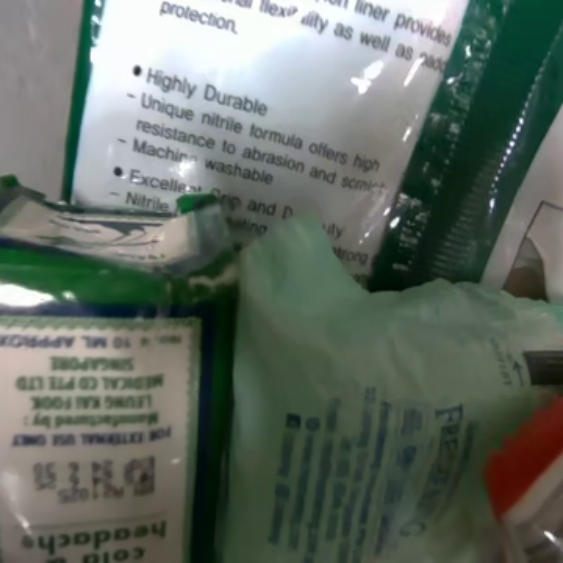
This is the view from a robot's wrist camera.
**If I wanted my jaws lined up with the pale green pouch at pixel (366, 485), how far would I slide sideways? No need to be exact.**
Maybe 4 millimetres to the right.

